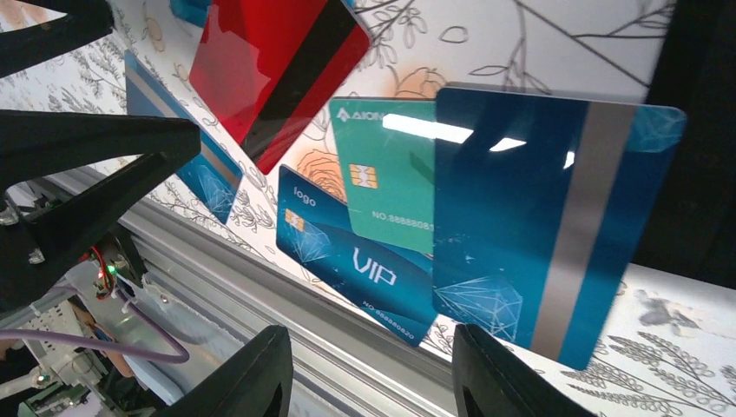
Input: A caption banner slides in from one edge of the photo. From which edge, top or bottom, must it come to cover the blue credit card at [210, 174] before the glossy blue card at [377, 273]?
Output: top
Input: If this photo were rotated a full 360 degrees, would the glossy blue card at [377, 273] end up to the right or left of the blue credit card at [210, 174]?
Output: right
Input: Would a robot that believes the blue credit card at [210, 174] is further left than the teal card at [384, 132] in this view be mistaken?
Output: no
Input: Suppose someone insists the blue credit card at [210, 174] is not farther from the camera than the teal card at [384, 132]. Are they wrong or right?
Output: wrong
